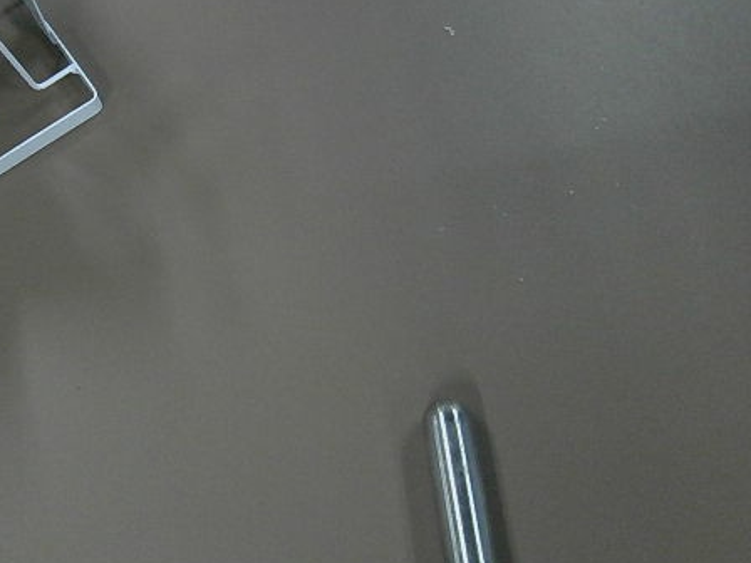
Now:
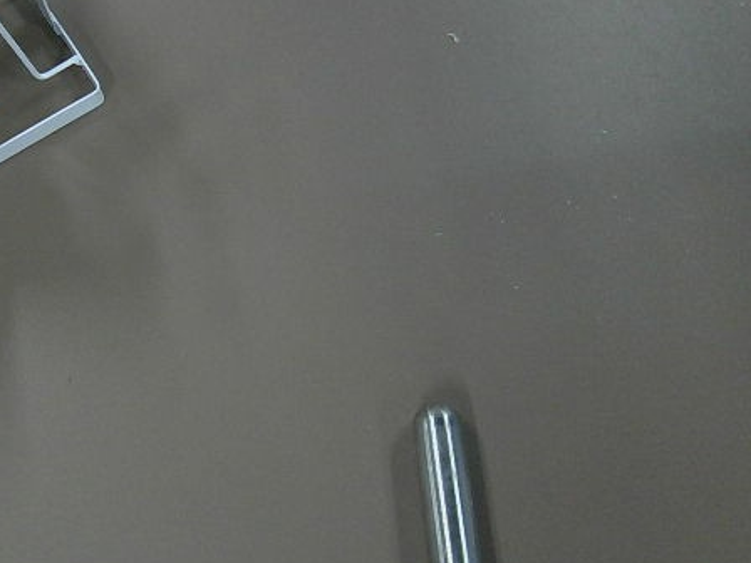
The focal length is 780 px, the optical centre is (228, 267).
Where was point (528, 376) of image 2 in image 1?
[537, 368]
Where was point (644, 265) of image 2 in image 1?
[650, 253]
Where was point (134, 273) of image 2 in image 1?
[139, 280]
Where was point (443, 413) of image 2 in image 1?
[452, 408]
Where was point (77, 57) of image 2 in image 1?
[74, 66]
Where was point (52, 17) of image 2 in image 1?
[47, 27]
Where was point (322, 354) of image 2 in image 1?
[329, 354]
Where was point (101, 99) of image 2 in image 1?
[99, 106]
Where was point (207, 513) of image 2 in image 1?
[219, 517]
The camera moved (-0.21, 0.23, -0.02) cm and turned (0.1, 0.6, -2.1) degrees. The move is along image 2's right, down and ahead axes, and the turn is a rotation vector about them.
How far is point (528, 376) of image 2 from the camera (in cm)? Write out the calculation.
In image 1: (537, 368)
Lens distortion: small
Without the rotation = (537, 368) rotated by (-0.1, -0.6, 2.1) degrees = (524, 380)
Shift in x = 524 - 528 = -4 px, too small to triangulate
Depth ≈ 40.0 cm
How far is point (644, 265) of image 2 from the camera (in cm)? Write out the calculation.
In image 1: (650, 253)
Lens distortion: small
Without the rotation = (650, 253) rotated by (-0.1, -0.6, 2.1) degrees = (640, 270)
Shift in y = 270 - 265 = 5 px, too small to triangulate
Depth ≈ 41.5 cm
